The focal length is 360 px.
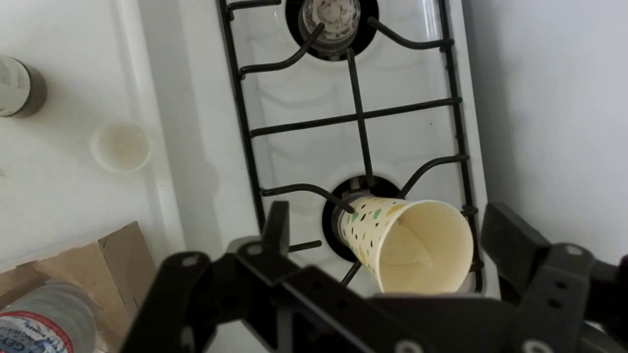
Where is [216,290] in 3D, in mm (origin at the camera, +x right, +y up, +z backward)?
(-30, -35, -110)

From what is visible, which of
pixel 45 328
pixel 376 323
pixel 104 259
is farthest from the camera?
pixel 104 259

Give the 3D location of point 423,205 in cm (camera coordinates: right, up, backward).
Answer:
(8.4, -2.2, -28.0)

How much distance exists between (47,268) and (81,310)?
3.5 centimetres

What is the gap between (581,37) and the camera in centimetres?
32.2

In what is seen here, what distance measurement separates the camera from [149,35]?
13.24 inches

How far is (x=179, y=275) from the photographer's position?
0.10m

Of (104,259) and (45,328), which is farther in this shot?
(104,259)

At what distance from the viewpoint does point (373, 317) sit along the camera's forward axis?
77mm

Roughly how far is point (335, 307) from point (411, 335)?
18 mm

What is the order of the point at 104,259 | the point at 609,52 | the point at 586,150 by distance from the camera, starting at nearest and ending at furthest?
1. the point at 104,259
2. the point at 609,52
3. the point at 586,150

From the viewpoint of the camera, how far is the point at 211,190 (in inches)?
14.04

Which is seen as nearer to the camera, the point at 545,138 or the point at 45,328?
the point at 45,328

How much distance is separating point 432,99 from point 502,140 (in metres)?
0.10

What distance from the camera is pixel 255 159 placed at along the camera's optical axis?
36.9cm

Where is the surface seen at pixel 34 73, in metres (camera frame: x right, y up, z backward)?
(-0.225, 0.083, -0.288)

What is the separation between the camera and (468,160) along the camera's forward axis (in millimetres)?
391

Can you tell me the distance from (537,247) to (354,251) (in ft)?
0.72

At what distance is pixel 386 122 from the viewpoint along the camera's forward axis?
0.40 m

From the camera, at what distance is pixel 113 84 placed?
12.03 inches

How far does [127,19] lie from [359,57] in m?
0.22

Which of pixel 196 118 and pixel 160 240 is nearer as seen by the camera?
pixel 160 240

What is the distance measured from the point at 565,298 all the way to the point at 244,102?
325 millimetres
